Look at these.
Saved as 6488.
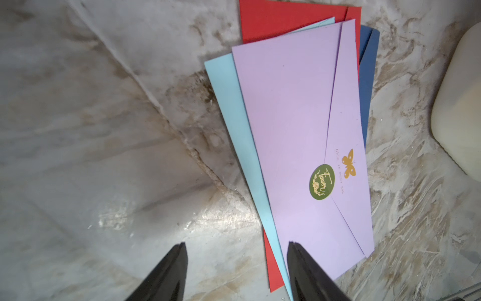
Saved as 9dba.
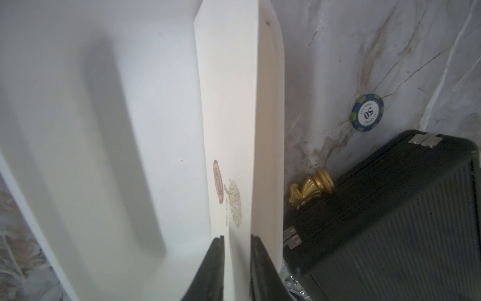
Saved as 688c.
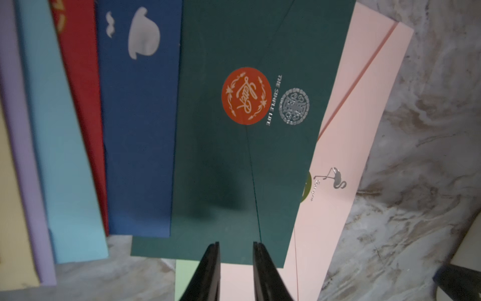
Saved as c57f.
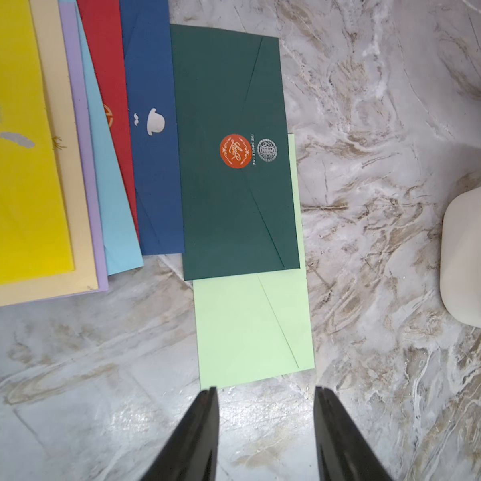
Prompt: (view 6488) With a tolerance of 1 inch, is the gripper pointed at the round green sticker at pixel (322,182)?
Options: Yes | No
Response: No

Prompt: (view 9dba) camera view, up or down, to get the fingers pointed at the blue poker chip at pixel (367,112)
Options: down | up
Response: up

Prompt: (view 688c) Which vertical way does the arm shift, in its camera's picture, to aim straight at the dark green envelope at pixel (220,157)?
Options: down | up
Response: up

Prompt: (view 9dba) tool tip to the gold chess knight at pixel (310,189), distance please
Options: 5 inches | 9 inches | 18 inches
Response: 5 inches

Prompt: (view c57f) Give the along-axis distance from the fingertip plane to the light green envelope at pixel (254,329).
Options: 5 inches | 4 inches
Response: 5 inches

